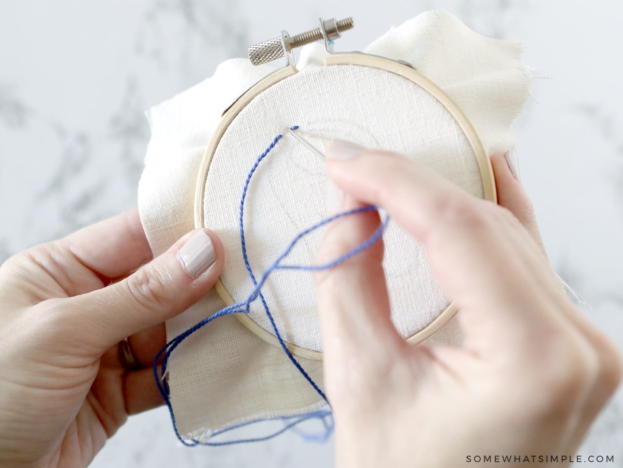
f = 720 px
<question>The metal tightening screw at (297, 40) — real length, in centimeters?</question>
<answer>about 3.8cm</answer>
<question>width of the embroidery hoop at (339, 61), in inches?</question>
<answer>about 4.1in</answer>
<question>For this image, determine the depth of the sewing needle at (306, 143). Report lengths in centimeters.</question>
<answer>about 24.4cm</answer>
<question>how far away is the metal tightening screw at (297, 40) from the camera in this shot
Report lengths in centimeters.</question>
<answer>about 24.5cm</answer>
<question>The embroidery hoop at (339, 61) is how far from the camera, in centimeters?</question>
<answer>about 24.3cm</answer>
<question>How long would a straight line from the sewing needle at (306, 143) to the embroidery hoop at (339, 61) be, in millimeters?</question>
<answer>about 30mm</answer>
